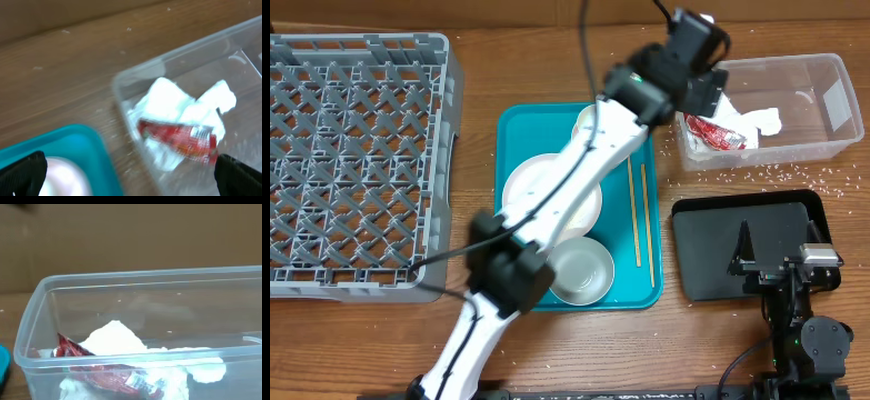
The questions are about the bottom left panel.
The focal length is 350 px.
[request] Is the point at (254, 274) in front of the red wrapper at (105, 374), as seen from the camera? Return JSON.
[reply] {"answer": false}
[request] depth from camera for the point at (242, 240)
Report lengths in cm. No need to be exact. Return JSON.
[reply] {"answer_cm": 61}
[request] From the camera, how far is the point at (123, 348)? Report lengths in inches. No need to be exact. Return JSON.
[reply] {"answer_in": 17}
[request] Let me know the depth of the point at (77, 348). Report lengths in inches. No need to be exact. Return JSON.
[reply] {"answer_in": 16}
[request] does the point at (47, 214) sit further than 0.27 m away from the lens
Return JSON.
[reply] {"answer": true}
